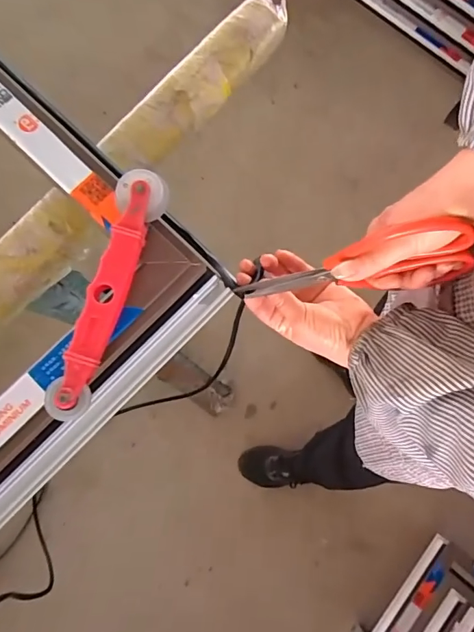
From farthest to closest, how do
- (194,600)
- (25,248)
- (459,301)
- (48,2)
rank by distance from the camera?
(48,2) → (194,600) → (25,248) → (459,301)

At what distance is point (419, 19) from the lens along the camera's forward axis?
51.68 inches

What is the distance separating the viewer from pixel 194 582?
3.942ft

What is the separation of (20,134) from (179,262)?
0.582 ft

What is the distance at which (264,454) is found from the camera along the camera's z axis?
3.933 ft

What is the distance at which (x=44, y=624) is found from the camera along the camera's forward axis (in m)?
1.080

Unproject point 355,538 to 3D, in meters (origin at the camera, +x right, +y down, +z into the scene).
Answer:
(0.335, 0.630, 1.257)

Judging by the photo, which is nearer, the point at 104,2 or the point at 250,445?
the point at 250,445

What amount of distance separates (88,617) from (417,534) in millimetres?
900

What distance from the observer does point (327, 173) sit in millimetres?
1506

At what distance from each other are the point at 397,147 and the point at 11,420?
61.20 inches

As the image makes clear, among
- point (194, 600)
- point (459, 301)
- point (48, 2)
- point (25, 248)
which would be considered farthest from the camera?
point (48, 2)

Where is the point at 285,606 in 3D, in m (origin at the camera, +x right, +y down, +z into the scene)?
(0.134, 0.795, 1.214)

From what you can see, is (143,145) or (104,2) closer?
(143,145)

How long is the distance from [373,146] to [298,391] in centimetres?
89.3

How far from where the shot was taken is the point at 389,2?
135.0cm

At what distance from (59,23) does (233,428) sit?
4.834ft

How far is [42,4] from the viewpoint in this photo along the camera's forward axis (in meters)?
1.498

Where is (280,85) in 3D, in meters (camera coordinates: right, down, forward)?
(0.144, -0.764, 1.468)

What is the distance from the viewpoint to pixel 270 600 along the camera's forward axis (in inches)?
48.12

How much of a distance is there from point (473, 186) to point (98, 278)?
0.273 metres

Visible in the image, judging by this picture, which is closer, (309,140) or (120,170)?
(120,170)

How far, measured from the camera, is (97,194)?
14.57 inches
